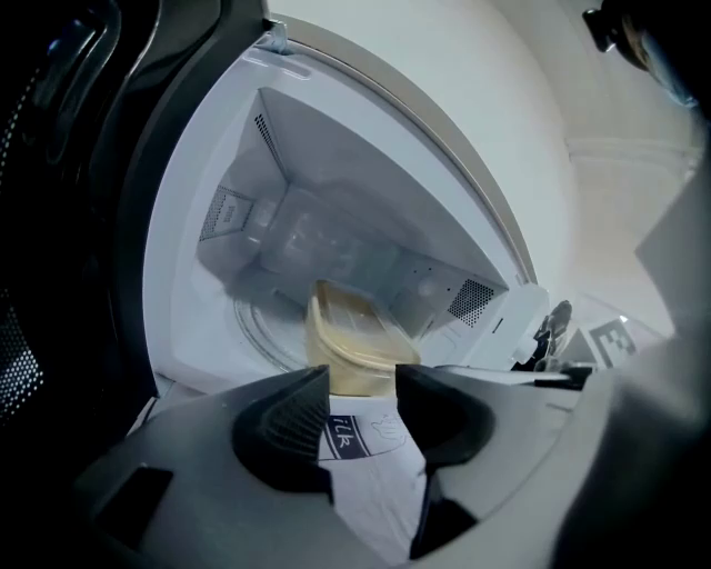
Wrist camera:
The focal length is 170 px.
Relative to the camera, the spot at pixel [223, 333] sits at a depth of 12.8 cm.
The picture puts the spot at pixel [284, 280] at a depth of 31.1 cm.
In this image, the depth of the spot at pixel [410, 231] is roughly 22.5 cm.
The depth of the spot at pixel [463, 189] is 9.6 cm.
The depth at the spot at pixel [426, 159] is 8.2 cm.
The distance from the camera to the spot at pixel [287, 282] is 30.6 cm.
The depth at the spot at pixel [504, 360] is 16.5 cm.
